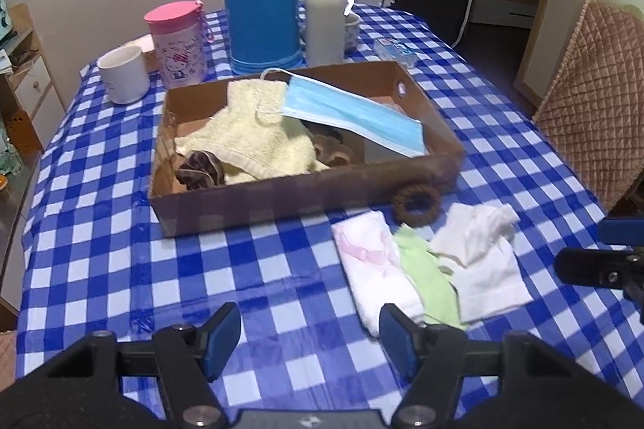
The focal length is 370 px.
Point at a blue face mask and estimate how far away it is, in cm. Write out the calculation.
Pixel: (350, 113)
Opposite edges: (285, 92), (424, 139)
Span in pixels = sqrt((424 - 285)**2 + (139 - 92)**2) = 147 px
Actual span ~ 17.8 cm
Distance = focal length * actual span / span in pixels = 370 * 17.8 / 147 = 44.8 cm
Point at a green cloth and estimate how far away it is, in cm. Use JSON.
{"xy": [424, 273], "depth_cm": 34.0}
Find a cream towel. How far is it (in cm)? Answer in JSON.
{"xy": [252, 130], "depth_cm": 40.4}
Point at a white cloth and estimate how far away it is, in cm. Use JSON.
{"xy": [483, 263], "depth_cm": 33.8}
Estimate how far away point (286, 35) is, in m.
0.554
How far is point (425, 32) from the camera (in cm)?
73.9
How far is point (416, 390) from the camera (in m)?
0.068
